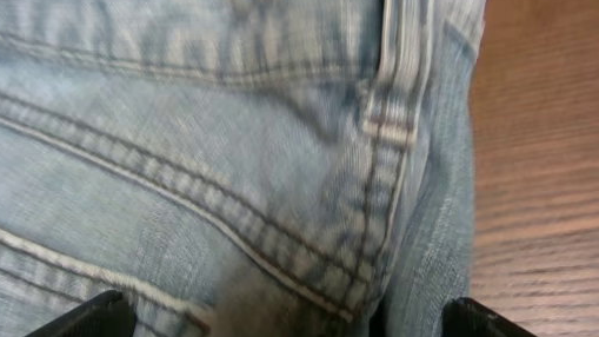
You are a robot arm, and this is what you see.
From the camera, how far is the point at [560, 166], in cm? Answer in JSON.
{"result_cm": 13.2}
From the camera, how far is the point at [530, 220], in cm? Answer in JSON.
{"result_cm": 12.7}
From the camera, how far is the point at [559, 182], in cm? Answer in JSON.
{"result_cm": 13.0}
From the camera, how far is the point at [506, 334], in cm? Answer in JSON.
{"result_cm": 7.3}
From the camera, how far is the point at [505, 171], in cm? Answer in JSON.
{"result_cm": 13.6}
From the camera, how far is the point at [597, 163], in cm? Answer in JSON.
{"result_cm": 13.0}
